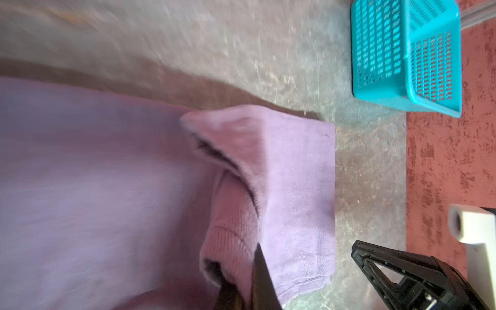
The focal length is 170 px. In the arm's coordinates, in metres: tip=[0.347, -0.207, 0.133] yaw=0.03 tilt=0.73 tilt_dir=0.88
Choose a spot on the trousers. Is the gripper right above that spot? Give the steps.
Trousers: pixel (107, 187)
Spot straight below the gripper: (193, 210)
Error right in the image ≈ -0.074 m
Error up in the image ≈ 0.027 m
Image right, in the arm's axes = (cos(yaw), sin(yaw)) = (cos(0.03), sin(0.03)) = (1.000, 0.030)
Image up, in the arm's axes = (-sin(yaw), cos(yaw)) = (-0.030, 1.000)
Move = error right * image right + error up * image up = -0.074 * (1.000, 0.030) + 0.027 * (-0.030, 1.000) = (-0.075, 0.025) m
Goal = tip + move = (0.347, -0.207) + (-0.075, 0.025) = (0.272, -0.182) m
Distance to move = sqrt((-0.075)^2 + 0.025^2) = 0.079 m
Lined up (within 0.02 m)? 0.079 >= 0.02, so no
